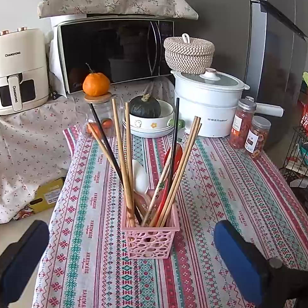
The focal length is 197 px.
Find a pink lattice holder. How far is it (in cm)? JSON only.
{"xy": [148, 241], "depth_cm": 26.8}
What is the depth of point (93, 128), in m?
0.570
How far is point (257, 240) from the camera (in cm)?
30.3
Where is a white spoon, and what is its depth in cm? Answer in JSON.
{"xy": [140, 178], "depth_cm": 27.2}
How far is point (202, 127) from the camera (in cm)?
55.3
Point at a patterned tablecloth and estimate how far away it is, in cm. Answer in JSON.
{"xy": [203, 285], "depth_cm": 25.6}
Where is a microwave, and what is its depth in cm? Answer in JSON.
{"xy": [114, 52], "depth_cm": 59.4}
